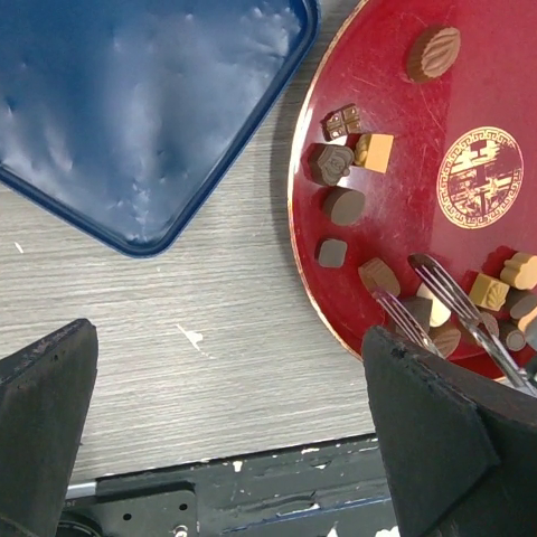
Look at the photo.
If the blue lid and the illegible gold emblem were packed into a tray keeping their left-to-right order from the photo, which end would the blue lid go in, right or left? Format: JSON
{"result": "left"}

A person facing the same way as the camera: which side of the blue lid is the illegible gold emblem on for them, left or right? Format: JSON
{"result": "right"}

